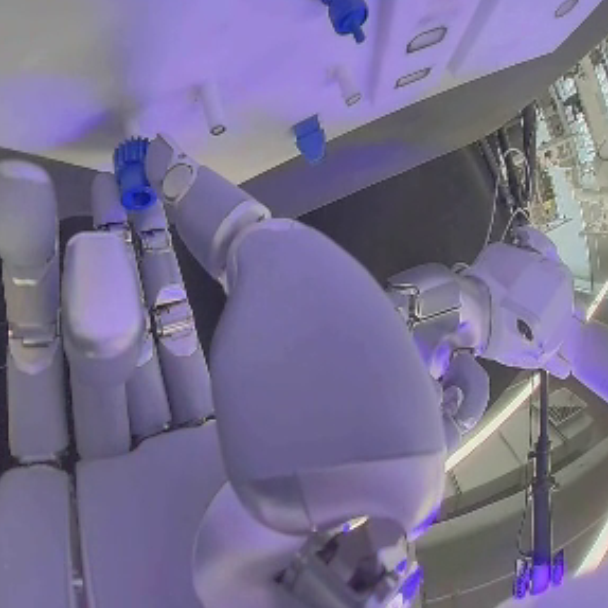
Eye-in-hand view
<question>what depth is the spot at (206,104) at
Answer in m. Format: JSON</question>
<answer>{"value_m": 0.110}</answer>
<question>distance from camera to the spot at (58,100), in m? Format: JSON</question>
<answer>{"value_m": 0.069}</answer>
<question>How far from the camera would you say the spot at (81,96) is, in m? Format: JSON</question>
<answer>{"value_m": 0.075}</answer>
<question>Seen from the camera, which is farther off, the spot at (54,136) or the spot at (450,104)? Format: JSON</question>
<answer>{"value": "spot at (450,104)"}</answer>
<question>Please compute the straight-line distance between the spot at (81,96) and the spot at (136,92). Answer in m. Format: JSON</question>
<answer>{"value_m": 0.024}</answer>
